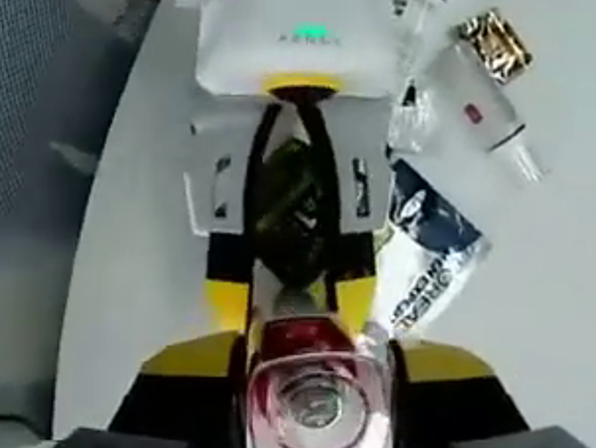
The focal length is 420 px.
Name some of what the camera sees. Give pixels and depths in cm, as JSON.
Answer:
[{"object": "dark printed sachet", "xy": [425, 255], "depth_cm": 27.5}]

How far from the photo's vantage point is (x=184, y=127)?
277mm

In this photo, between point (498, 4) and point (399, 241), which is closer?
point (399, 241)

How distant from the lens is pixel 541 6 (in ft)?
1.023

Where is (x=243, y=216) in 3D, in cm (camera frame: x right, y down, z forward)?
(-2.4, -0.3, 18.5)

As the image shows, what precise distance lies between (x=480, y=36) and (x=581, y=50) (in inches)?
4.88

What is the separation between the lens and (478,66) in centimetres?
26.8

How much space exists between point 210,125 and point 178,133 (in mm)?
110

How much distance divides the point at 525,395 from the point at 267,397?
0.265m

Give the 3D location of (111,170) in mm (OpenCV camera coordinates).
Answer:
(-131, -33, 271)

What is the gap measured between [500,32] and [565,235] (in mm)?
183

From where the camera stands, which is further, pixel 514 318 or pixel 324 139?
pixel 514 318

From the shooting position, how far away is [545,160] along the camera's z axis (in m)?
0.294

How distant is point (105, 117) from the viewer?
302 millimetres

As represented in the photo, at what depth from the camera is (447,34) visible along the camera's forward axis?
0.982 ft

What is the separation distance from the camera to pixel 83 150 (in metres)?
0.295

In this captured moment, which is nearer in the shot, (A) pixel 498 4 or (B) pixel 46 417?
(B) pixel 46 417

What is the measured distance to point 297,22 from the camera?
0.366 ft
